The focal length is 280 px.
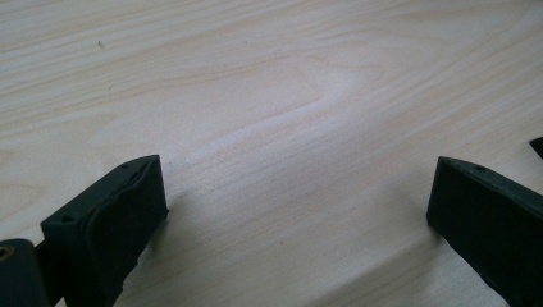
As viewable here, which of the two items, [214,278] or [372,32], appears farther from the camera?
[372,32]

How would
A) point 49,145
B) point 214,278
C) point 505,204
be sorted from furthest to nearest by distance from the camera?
point 49,145 > point 214,278 > point 505,204

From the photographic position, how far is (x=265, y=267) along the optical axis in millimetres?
92

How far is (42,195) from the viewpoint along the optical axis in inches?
4.08

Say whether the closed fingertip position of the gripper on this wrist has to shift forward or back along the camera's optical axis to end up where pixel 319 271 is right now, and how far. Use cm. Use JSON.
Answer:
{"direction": "back", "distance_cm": 2.2}

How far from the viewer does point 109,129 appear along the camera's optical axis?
4.52 inches

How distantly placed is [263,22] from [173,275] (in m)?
0.121

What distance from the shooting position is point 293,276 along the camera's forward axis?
9.1 centimetres

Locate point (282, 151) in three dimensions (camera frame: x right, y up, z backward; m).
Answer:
(0.004, 0.001, -0.110)

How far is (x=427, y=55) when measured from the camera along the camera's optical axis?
130mm

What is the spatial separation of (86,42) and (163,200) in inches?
3.99

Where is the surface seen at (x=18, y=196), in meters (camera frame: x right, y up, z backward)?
(-0.095, -0.016, -0.103)

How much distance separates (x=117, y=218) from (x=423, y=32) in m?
0.153

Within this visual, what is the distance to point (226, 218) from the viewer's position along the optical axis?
0.099 m

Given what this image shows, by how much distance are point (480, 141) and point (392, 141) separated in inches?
1.40

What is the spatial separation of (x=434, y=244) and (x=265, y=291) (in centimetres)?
5.9

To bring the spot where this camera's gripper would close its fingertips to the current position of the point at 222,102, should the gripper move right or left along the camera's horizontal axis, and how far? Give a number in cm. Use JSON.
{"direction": "left", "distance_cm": 3.1}

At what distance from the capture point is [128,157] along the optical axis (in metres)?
0.110

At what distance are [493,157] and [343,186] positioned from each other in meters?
0.061

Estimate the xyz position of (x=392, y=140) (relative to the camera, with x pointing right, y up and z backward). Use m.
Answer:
(0.049, 0.005, -0.111)

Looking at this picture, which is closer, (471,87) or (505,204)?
(505,204)

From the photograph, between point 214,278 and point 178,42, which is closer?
point 214,278

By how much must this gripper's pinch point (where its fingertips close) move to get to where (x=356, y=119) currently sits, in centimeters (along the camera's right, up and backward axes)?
(2.6, 2.2, -0.2)

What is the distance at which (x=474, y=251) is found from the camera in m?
0.071

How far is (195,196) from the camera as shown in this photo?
103mm

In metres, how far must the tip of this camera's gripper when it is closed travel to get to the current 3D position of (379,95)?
0.050

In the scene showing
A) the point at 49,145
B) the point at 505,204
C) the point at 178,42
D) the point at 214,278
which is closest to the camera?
the point at 505,204
